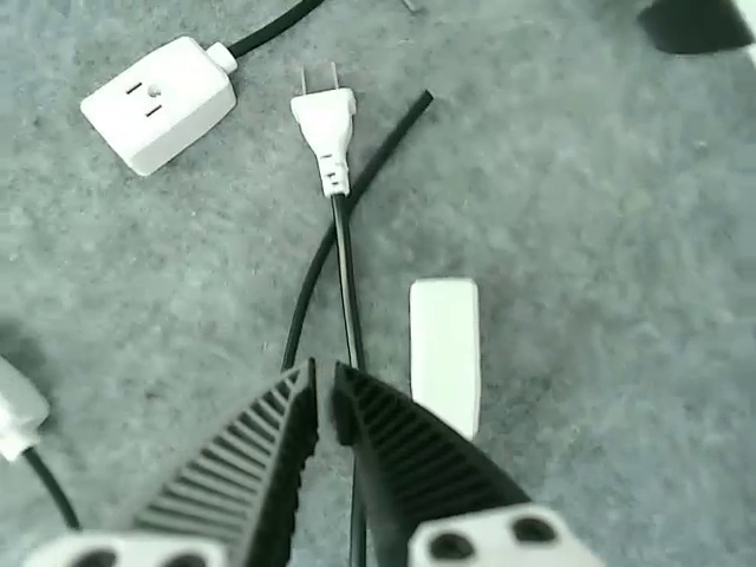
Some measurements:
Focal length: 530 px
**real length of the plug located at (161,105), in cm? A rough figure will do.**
about 6 cm

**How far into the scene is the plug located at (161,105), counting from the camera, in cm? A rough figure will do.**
about 19 cm

